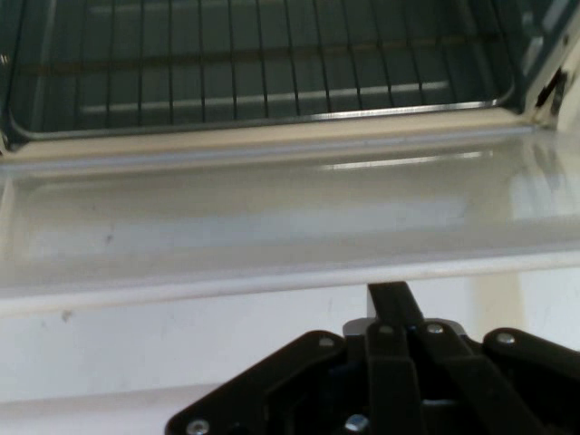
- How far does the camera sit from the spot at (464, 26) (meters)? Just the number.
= 0.438
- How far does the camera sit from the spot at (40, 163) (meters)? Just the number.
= 0.383
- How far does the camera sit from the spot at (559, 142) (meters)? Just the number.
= 0.376
